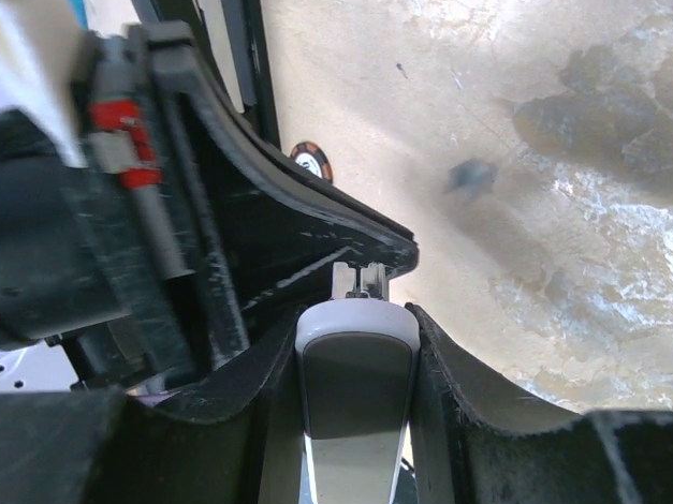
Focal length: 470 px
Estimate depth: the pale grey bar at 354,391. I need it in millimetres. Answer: 110mm.
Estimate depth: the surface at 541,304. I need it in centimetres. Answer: 21.4cm.
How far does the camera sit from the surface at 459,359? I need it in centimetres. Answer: 9.6cm.
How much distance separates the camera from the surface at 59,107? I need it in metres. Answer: 0.103m.
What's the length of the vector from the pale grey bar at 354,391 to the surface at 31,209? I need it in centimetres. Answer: 9.5cm.
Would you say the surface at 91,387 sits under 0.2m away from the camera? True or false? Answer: False.
